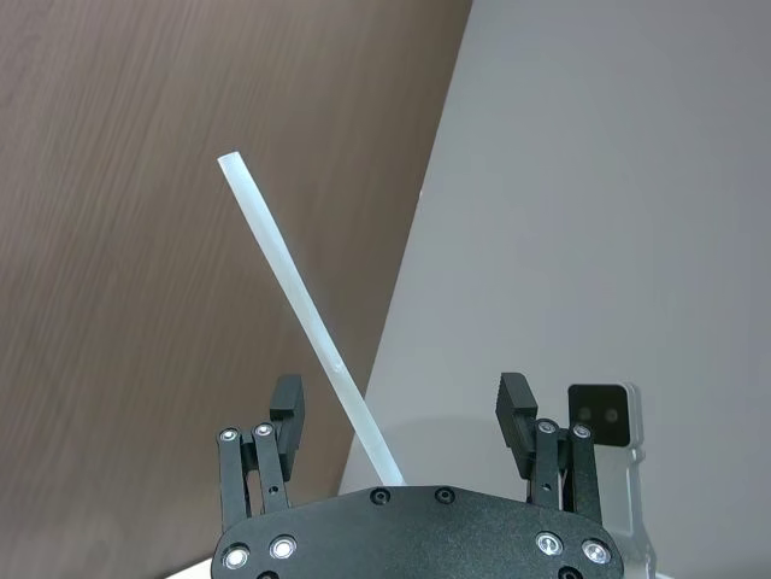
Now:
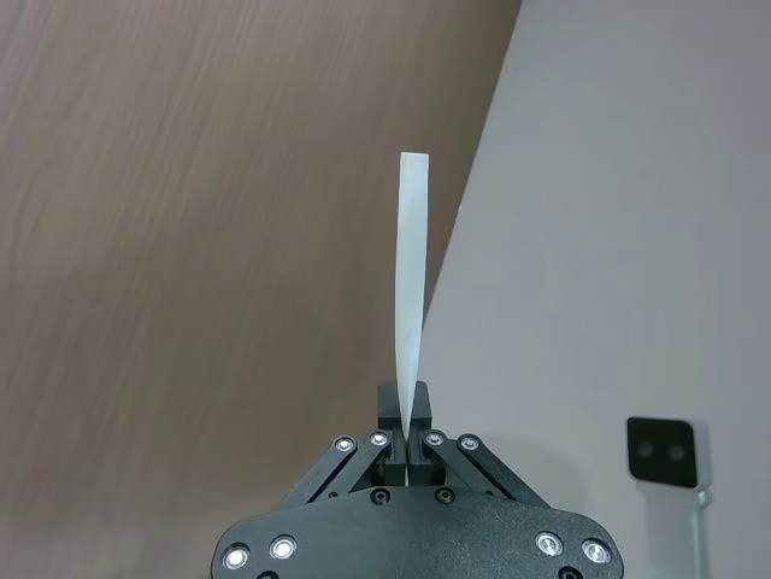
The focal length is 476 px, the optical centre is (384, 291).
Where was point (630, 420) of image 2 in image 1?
[571, 388]
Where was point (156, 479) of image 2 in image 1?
[119, 469]
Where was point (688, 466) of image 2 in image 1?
[622, 426]
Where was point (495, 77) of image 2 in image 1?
[452, 64]
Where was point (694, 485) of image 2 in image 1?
[626, 443]
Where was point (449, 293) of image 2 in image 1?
[412, 278]
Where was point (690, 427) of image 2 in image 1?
[625, 390]
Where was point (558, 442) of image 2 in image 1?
hidden
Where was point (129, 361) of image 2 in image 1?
[86, 351]
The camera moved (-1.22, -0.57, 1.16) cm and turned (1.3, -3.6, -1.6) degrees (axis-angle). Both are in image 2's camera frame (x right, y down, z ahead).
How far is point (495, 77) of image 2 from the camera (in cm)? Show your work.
Match in image 1: (452, 64)
Lens distortion: small
Corrected for the turn = (452, 64) rotated by (-1.3, 3.6, 1.6) degrees = (488, 77)
Disparity in x = 488 - 495 = -7 px, too small to triangulate
Depth by eye ~ 89.8 cm
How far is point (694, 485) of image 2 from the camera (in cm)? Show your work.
Match in image 1: (626, 443)
Lens distortion: small
Corrected for the turn = (626, 443) rotated by (-1.3, 3.6, 1.6) degrees = (662, 468)
Disparity in x = 662 - 694 = -32 px
Pixels from centre = 662 - 384 = 278 px
Depth = (focal length * move right - pixels from centre * move ahead) / disparity = (476 * (-1.22) - 278 * 1.16) / (-32) = (-580.72 - 322.48) / (-32) = -903.2 / (-32) = 28.2 cm
